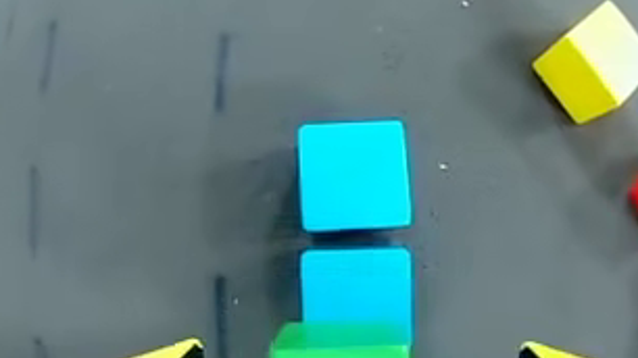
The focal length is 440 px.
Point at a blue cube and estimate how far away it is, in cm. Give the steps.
Position in the image: (351, 163)
Endpoints: (299, 179), (407, 172)
Size in pixels = sqrt((407 - 299)^2 + (179 - 172)^2) = 108 px
True size ≈ 3.0 cm
Depth = focal length * true size / size in pixels = 440 * 3.0 / 108 = 12.2 cm
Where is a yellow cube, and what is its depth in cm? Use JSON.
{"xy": [601, 59], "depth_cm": 12.8}
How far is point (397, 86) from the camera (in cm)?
15.5
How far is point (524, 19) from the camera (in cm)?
16.2
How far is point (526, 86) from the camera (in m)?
0.16
